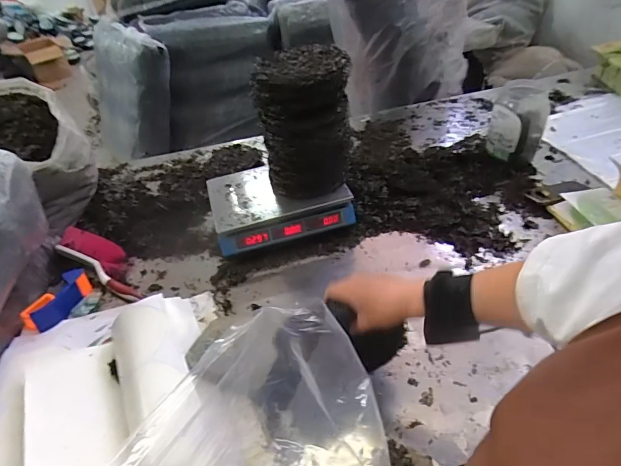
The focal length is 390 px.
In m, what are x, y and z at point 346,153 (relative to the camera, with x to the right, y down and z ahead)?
(0.087, -0.192, 0.951)

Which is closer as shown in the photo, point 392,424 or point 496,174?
point 392,424

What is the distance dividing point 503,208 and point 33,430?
3.611 feet

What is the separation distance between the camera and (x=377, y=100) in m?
1.464

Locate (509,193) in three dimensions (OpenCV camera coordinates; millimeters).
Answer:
(532, -104, 1054)

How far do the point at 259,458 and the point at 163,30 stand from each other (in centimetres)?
231.5

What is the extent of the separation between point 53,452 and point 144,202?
69.2 centimetres

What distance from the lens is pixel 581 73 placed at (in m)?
1.538

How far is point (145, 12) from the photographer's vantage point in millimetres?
2253

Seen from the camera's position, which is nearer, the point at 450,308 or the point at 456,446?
the point at 450,308

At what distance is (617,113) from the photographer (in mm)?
1232

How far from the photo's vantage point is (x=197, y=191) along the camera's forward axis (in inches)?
45.49

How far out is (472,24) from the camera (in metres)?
1.708

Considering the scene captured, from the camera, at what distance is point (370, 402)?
0.681 meters

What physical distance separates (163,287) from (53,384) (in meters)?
0.288

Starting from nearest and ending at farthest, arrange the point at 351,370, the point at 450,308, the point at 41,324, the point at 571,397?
the point at 571,397, the point at 450,308, the point at 351,370, the point at 41,324

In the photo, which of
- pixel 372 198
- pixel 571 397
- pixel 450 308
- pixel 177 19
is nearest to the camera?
pixel 571 397

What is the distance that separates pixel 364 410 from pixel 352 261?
34.8cm

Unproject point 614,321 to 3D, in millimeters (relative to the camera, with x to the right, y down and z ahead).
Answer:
(189, 55, 245)

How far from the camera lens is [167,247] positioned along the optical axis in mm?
1028

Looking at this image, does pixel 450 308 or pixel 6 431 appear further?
pixel 6 431

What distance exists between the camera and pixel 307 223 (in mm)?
956

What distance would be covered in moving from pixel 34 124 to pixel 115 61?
3.861ft
